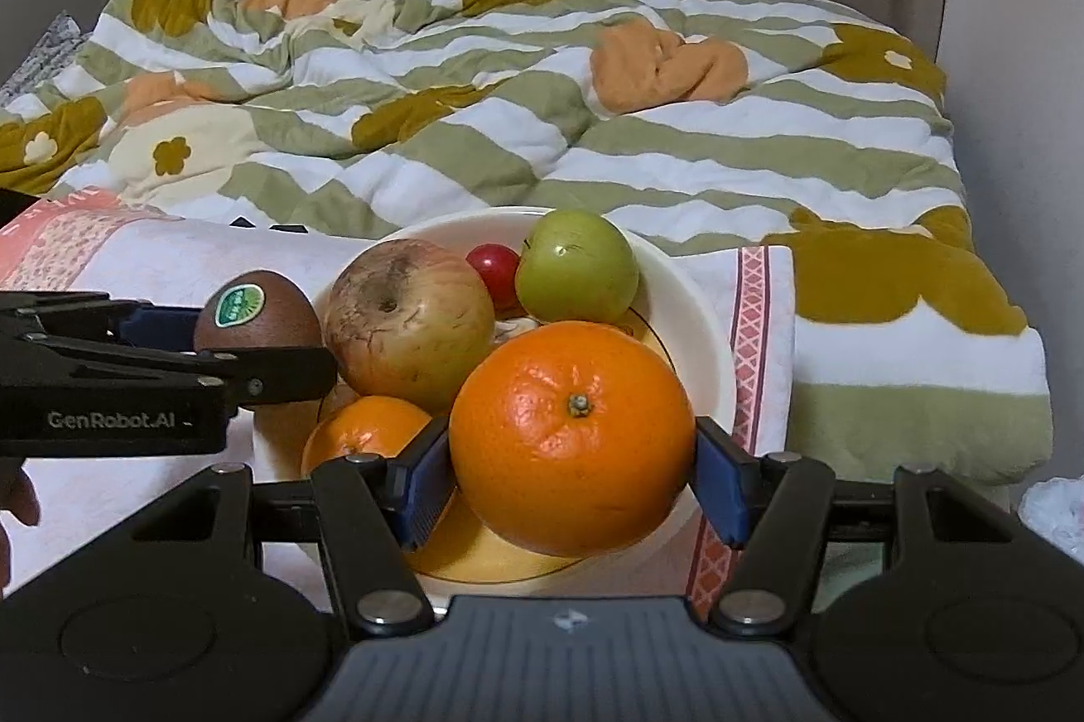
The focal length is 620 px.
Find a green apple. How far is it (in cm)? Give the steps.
Location: (575, 267)
Endpoints: (519, 264), (638, 268)
Size in the image = sqrt((638 - 519)^2 + (268 - 264)^2) = 119 px
Physical size ≈ 5.2 cm
Distance = focal length * physical size / size in the image = 620 * 5.2 / 119 = 27.1 cm
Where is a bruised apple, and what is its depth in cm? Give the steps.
Location: (410, 315)
Endpoints: (358, 393), (455, 255)
Size in the image = sqrt((455 - 358)^2 + (393 - 255)^2) = 169 px
Physical size ≈ 6.8 cm
Distance = focal length * physical size / size in the image = 620 * 6.8 / 169 = 24.9 cm
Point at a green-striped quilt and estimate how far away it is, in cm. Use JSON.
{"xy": [705, 114], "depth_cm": 76.5}
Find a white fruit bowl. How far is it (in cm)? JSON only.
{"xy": [676, 315], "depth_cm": 27.7}
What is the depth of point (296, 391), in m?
0.178
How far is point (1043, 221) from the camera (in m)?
0.648
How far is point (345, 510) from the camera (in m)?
0.079
